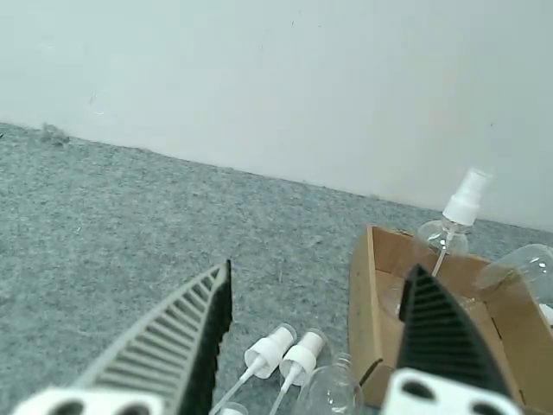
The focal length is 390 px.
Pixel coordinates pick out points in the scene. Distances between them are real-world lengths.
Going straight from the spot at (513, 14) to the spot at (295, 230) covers 377 mm.
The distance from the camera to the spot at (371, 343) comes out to 324 mm.
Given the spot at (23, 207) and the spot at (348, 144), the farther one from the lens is the spot at (348, 144).
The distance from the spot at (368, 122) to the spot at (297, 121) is 104 mm.
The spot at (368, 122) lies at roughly 576 mm from the camera.
